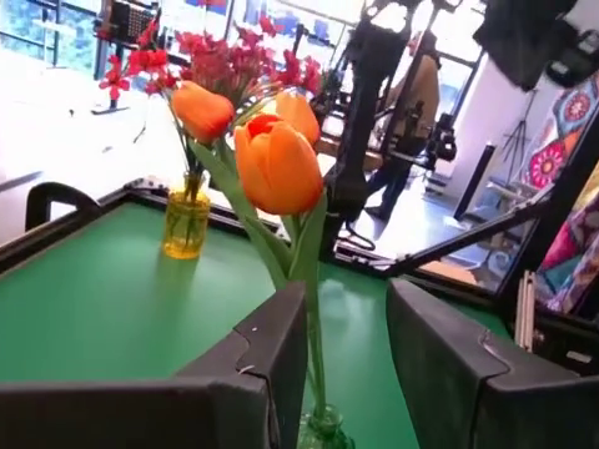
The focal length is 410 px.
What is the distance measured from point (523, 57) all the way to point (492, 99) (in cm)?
468.6

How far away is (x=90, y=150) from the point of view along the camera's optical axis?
323.6 cm

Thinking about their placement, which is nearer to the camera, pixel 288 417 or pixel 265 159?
pixel 288 417

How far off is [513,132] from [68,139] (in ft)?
14.50

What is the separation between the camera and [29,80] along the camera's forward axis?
4248 millimetres

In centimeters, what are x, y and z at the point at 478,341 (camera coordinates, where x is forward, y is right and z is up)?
(6.9, 3.1, -2.0)

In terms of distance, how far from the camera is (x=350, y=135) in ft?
2.19

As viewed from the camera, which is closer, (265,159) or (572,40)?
(265,159)

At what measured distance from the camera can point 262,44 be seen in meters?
0.52

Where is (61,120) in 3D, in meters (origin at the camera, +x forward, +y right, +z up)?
(3.688, -2.148, 0.942)

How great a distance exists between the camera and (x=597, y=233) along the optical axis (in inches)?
102.64

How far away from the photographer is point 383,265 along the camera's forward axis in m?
0.76

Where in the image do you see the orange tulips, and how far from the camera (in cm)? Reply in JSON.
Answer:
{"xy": [278, 162], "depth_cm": 15.9}

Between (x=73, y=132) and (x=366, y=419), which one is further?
(x=73, y=132)

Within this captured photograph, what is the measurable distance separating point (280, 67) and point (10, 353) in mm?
430

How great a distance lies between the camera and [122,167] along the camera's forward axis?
3109 mm

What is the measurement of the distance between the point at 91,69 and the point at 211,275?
4709 millimetres

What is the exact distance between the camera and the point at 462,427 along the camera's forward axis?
0.209 ft
